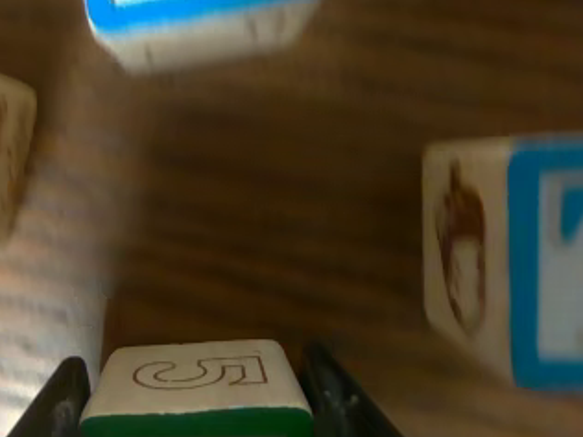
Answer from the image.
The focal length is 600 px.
The range from the camera to the surface at (161,415) is 0.072m.
In camera coordinates, the surface at (270,233) has a depth of 0.105m.
The picture puts the surface at (154,211) at a depth of 0.103m.
The estimated depth of the surface at (425,11) from the camera is 0.106m.
The surface at (419,188) lies at roughly 0.108m from the camera.
